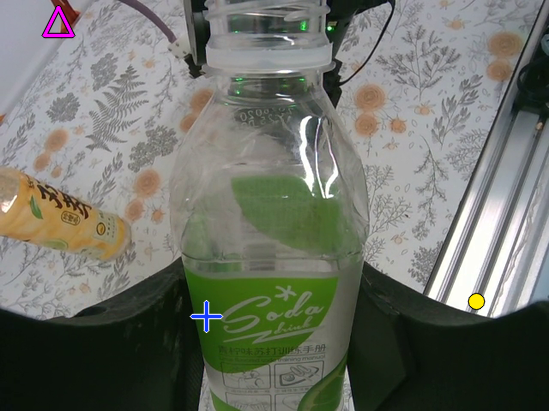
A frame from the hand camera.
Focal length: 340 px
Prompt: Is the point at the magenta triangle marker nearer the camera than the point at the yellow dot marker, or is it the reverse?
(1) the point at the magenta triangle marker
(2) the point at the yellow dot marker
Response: 2

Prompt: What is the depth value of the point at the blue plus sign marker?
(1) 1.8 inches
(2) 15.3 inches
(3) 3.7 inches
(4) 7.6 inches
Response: 3

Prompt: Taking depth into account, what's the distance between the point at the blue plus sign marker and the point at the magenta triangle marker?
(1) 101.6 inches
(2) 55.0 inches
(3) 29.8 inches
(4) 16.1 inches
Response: 3

